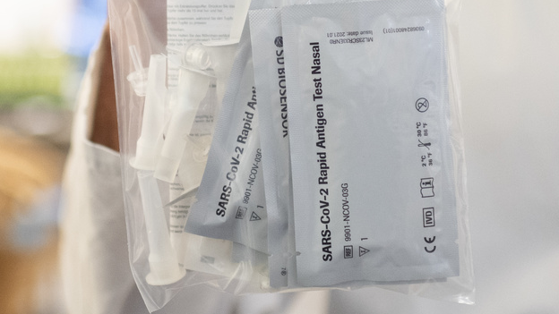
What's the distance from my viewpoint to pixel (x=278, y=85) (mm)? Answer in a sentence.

Relative to the camera, pixel (x=278, y=85) sits at a depth of 401 mm.

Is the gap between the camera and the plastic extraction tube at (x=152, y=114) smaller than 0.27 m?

no

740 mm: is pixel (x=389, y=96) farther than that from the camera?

no

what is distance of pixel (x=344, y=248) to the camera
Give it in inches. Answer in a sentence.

The estimated depth of pixel (x=344, y=248) from the camera is 15.6 in.

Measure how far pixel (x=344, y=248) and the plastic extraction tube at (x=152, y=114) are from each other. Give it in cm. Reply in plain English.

Straight-line distance, pixel (x=344, y=248) to the plastic extraction tube at (x=152, y=114): 9.9 cm.

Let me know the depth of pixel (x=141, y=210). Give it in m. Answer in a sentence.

Pixel (x=141, y=210) appears at a camera distance of 0.454 m.

